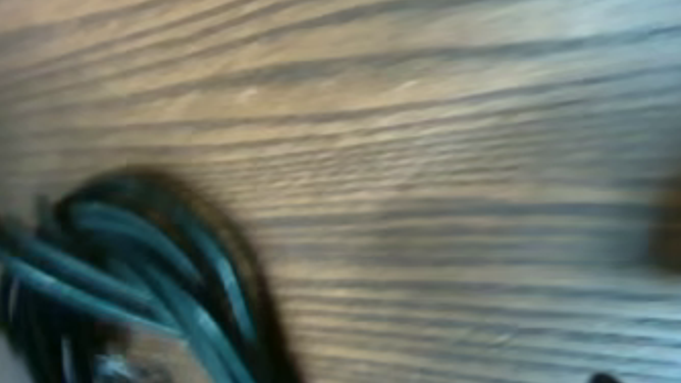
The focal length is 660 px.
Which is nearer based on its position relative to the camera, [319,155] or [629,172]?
[629,172]

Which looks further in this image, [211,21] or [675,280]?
[211,21]

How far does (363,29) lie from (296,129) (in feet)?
0.094

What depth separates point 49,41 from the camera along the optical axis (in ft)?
0.614

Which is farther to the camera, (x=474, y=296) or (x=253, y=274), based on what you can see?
(x=253, y=274)

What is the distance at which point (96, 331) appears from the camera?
214 mm

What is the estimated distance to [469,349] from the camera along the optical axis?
0.451 ft

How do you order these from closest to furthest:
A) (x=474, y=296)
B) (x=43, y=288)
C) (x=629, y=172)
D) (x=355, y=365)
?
(x=629, y=172) → (x=474, y=296) → (x=355, y=365) → (x=43, y=288)

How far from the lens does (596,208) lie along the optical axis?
113 mm

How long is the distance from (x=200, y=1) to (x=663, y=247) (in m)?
0.109

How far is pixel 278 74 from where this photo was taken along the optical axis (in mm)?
144

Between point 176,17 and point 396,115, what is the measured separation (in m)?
0.062

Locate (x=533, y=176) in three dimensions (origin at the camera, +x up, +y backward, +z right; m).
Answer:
(0.003, -0.118, 0.035)

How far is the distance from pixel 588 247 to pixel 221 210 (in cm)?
9.0

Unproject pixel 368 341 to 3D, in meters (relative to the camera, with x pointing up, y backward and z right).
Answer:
(-0.034, -0.153, 0.007)

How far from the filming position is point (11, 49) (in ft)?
0.654

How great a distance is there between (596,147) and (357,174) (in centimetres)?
5.0

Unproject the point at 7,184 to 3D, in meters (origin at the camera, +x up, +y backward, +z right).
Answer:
(0.003, -0.224, -0.109)

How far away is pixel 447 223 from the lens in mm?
131

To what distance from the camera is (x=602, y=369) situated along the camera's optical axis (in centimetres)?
12.2

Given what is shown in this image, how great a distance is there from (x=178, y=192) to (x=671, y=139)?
0.393 feet

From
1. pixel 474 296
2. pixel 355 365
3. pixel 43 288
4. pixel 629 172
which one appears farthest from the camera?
pixel 43 288

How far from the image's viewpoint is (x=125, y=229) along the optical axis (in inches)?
6.98
